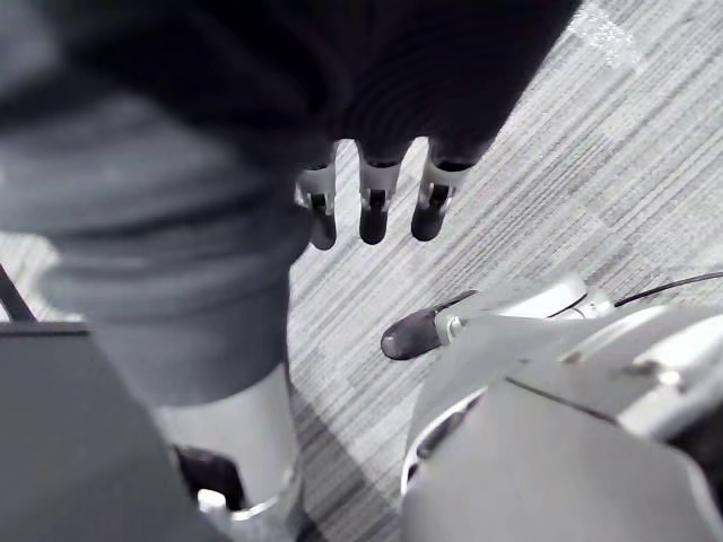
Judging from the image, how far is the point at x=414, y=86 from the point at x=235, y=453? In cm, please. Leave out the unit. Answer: 7.8
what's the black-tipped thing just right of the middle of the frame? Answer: a robot thumb or finger
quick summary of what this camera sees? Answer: A close view of grey-white robot hand parts with black-tipped fingers, plus blurry dark fabric-like material, over a grey streaked carpet-like floor.
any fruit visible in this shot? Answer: no, none
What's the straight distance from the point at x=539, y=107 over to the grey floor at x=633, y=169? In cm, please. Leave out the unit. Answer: 17.5
